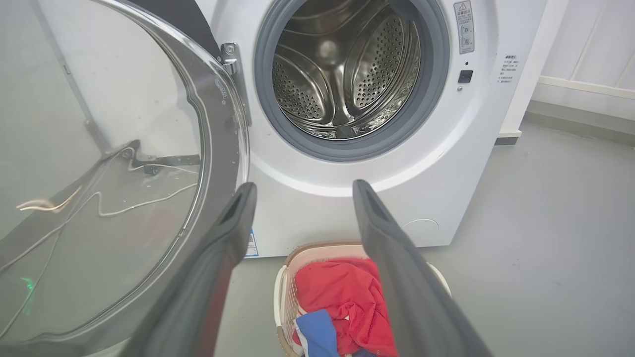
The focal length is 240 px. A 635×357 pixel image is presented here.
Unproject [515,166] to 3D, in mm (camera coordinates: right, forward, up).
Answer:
(882, 1046, 20)

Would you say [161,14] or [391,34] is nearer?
[161,14]

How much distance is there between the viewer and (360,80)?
0.784 metres

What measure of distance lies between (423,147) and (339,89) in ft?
1.309

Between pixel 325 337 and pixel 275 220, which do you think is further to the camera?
pixel 275 220

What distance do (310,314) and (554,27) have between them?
1388 mm

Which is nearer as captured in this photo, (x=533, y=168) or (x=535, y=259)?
(x=535, y=259)

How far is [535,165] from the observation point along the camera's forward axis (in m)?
1.046

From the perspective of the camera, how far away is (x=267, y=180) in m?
0.519

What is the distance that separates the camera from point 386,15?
650 millimetres

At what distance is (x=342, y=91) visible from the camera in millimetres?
816

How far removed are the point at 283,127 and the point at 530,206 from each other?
924 millimetres

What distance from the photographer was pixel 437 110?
472mm

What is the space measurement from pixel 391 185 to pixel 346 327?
0.299 meters

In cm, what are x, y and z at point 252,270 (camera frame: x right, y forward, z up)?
(-16.9, 66.4, -27.4)

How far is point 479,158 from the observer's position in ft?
1.688

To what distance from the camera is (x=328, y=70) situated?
2.530ft

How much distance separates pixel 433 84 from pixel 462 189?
0.266m

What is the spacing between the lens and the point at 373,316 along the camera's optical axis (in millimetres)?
464

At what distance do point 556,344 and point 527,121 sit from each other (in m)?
1.412

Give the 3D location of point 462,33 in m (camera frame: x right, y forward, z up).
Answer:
(0.247, 0.397, 0.229)

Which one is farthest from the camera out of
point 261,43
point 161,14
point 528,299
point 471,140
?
point 528,299

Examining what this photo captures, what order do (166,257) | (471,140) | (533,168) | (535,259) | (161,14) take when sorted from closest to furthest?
(161,14) < (166,257) < (471,140) < (535,259) < (533,168)
